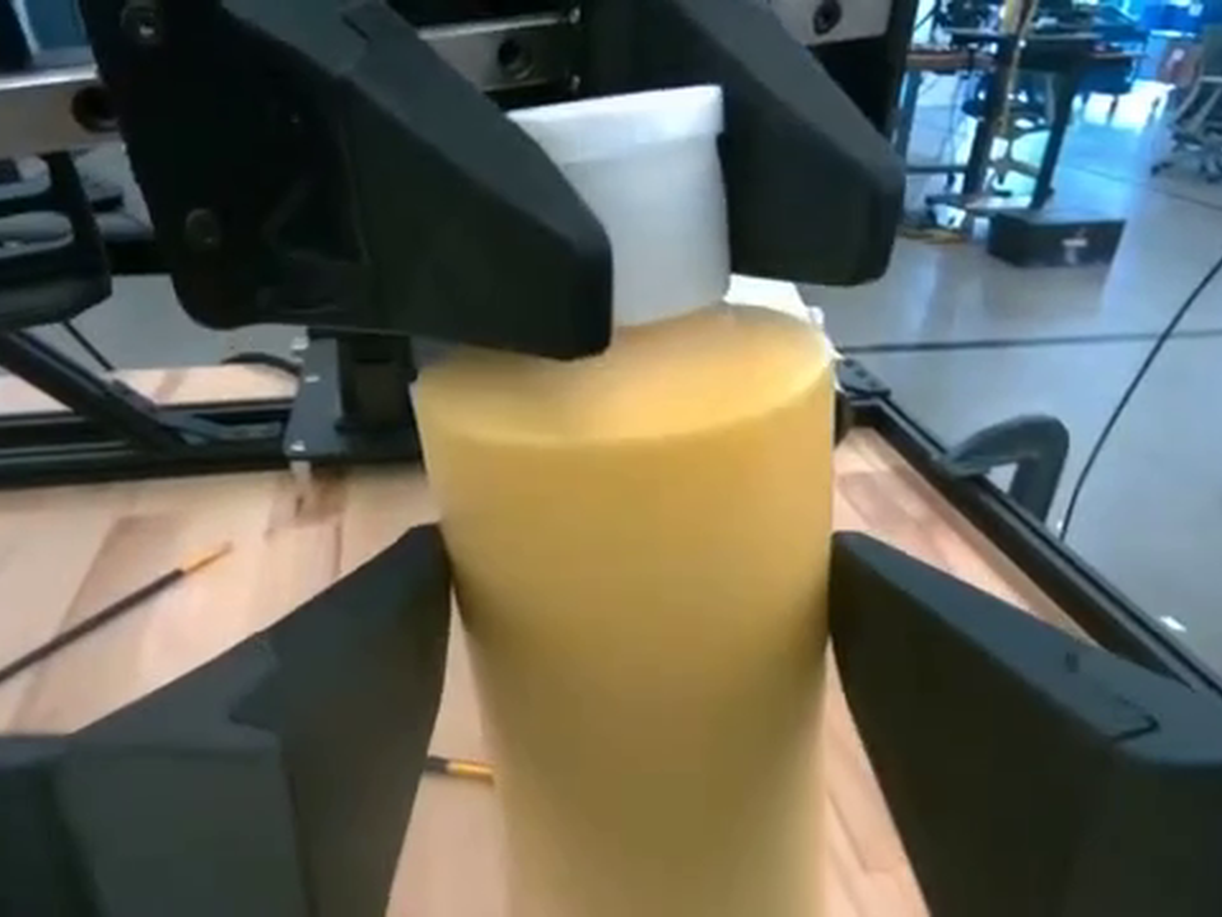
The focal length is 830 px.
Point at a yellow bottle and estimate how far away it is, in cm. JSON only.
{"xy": [627, 462], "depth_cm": 8.1}
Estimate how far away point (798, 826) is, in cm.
10.5
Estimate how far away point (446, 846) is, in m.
0.32
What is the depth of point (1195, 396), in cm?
272.7
